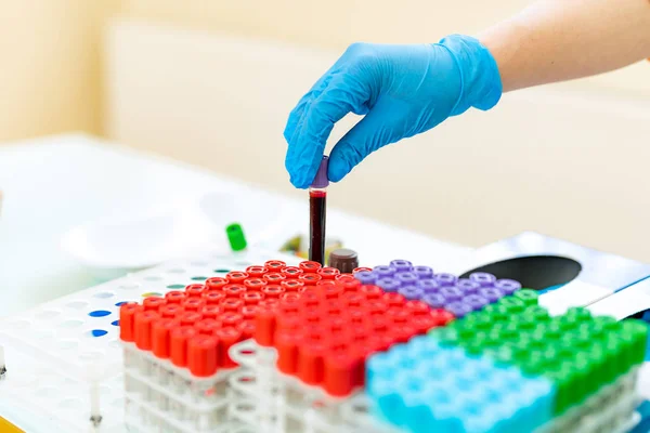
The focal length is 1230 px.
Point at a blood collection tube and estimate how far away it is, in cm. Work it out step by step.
Pixel: (317, 213)
Endpoints: (315, 261), (323, 156)
Apparent span = √((323 - 315)² + (261 - 156)²) = 105 px
True span ≈ 7.9 cm
Depth = focal length · true span / apparent span = 1230 · 7.9 / 105 = 92.5 cm
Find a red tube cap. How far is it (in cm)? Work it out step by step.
Pixel: (128, 320)
Endpoints: (125, 340), (130, 302)
Apparent span = √((130 - 125)² + (340 - 302)²) = 38 px
True span ≈ 2.4 cm
Depth = focal length · true span / apparent span = 1230 · 2.4 / 38 = 77.7 cm
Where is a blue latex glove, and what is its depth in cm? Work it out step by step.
Pixel: (388, 100)
Endpoints: (288, 143), (490, 54)
Apparent span = √((490 - 288)² + (143 - 54)²) = 221 px
True span ≈ 17.7 cm
Depth = focal length · true span / apparent span = 1230 · 17.7 / 221 = 98.5 cm
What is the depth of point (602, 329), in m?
0.725
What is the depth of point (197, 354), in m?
0.716
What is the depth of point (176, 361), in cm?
72.8
